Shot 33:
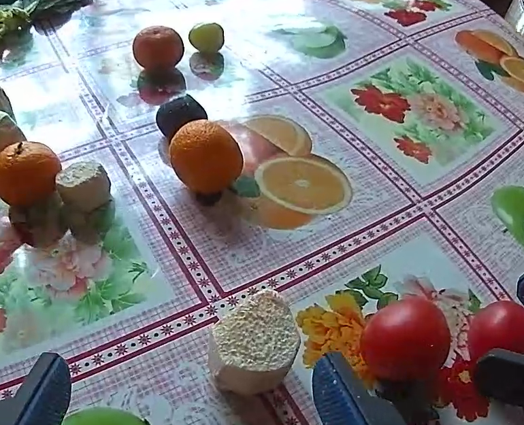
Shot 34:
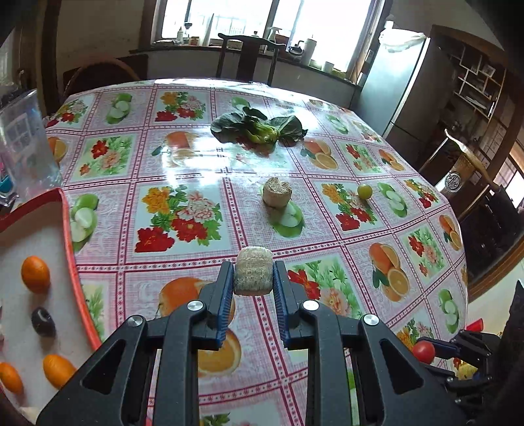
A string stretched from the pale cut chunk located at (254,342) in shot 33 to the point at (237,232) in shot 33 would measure 7 cm.
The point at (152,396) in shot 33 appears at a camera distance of 13 cm.
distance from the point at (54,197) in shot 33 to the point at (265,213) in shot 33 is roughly 10 cm
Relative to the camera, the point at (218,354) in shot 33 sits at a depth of 12 cm.
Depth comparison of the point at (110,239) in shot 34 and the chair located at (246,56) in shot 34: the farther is the chair located at (246,56) in shot 34.
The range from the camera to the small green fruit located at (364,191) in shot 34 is 30 cm.
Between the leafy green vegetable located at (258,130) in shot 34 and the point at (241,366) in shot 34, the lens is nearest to the point at (241,366) in shot 34.
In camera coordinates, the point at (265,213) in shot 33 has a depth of 20 cm.
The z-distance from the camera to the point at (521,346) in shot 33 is 14 cm.
